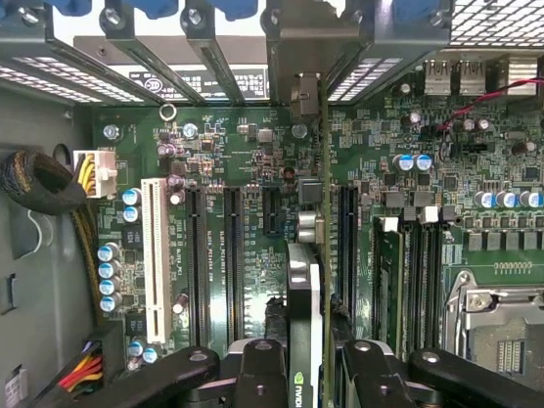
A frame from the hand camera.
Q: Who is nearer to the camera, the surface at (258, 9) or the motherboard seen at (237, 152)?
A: Going with the surface at (258, 9).
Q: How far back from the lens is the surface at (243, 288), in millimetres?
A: Maybe 214 mm.
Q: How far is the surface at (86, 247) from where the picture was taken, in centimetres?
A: About 20.6 cm.
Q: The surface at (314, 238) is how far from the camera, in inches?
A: 6.0 in from the camera.
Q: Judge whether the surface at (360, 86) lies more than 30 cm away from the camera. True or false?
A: false
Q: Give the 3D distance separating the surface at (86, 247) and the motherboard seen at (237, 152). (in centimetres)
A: About 9.4 cm, straight-line.
